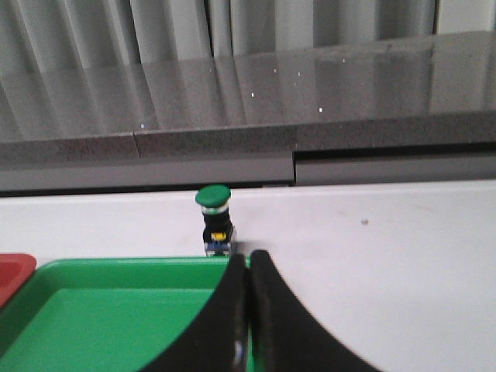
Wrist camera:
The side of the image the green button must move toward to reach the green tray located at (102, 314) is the left.
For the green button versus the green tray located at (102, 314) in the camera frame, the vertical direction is up.
